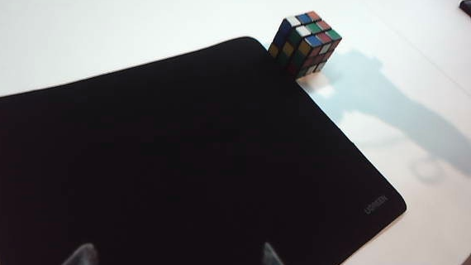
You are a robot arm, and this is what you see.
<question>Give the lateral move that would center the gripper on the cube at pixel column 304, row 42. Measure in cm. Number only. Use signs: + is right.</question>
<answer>+11.5</answer>
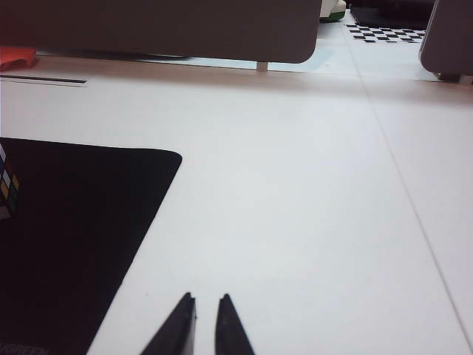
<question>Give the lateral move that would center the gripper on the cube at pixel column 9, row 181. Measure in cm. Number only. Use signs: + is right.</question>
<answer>-22.8</answer>
